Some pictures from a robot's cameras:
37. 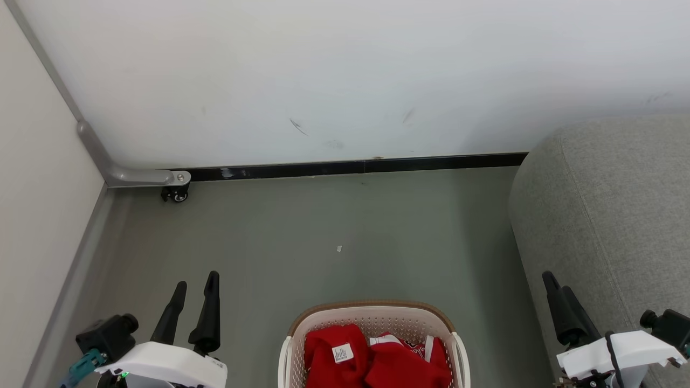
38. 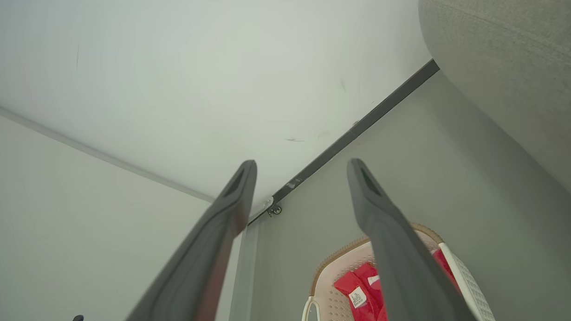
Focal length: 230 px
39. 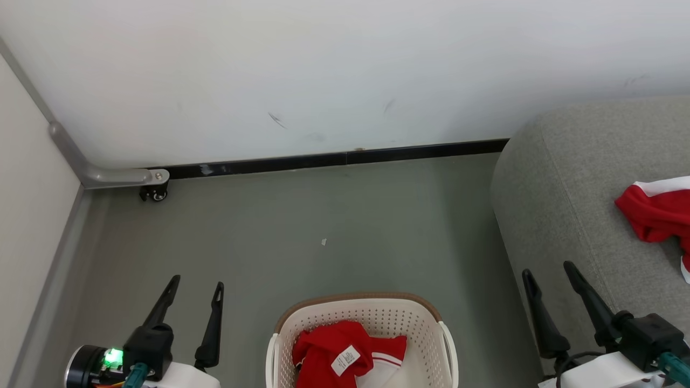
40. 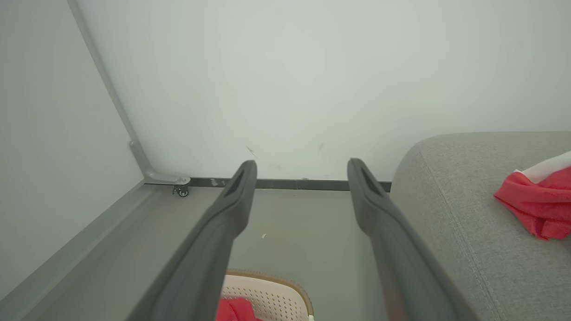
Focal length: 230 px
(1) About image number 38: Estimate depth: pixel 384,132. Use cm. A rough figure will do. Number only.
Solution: 73
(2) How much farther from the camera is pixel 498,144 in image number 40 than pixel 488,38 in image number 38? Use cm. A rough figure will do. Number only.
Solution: 14
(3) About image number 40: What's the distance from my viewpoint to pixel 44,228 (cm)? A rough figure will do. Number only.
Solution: 62
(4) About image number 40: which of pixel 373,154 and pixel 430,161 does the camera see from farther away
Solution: pixel 373,154
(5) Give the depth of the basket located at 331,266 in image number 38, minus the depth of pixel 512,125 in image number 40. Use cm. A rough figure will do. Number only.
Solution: -14
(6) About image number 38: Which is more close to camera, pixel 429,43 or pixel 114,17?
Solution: pixel 429,43
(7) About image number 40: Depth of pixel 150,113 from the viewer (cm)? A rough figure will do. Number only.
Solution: 84
